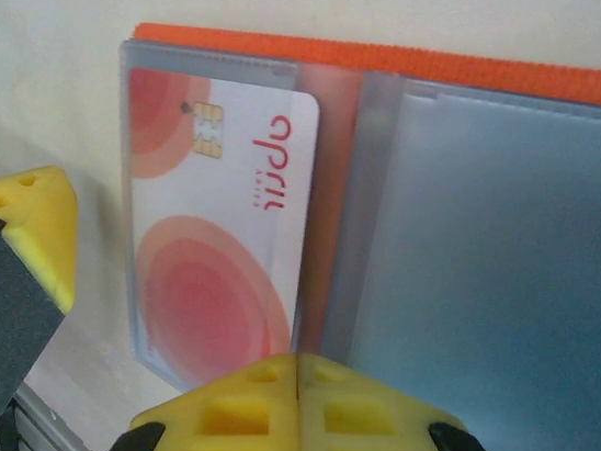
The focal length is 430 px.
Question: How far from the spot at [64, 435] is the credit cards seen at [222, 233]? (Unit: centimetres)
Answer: Just about 19 cm.

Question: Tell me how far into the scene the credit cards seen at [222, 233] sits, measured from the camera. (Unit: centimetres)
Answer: 11 cm from the camera.

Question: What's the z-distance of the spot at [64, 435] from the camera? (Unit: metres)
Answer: 0.22 m, roughly.

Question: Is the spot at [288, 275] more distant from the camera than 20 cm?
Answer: no

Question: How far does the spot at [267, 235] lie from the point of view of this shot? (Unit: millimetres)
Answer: It's roughly 101 mm from the lens.

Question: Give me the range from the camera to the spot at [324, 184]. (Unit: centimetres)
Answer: It's about 9 cm away.

